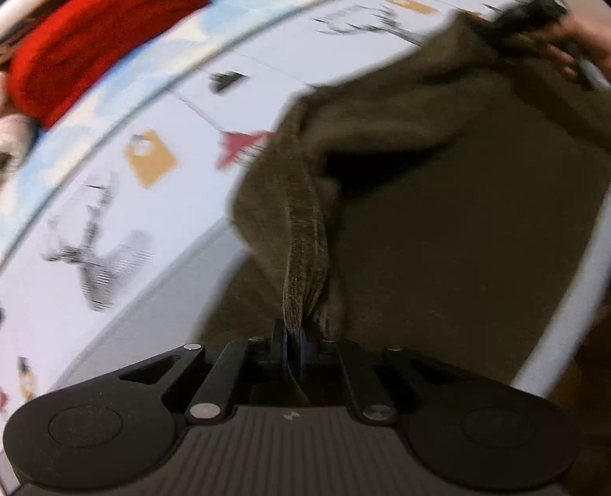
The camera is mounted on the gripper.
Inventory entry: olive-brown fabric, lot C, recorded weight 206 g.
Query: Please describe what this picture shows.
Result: A black gripper holds a dark olive-brown piece of fabric above a white cloth printed with deer heads and tags, while a second black device and part of a hand appear at the upper right.
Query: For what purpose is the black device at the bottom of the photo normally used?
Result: It is normally used to grasp and hold objects.
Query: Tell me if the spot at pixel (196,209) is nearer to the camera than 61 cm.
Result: Yep
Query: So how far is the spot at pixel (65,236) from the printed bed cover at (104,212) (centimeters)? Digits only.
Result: 9.6
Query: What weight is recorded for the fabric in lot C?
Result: 206 g
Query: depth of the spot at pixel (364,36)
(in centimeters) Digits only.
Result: 41.0
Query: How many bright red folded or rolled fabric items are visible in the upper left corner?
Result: There is one such item.
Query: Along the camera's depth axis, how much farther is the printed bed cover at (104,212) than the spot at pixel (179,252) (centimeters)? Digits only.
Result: 4.6
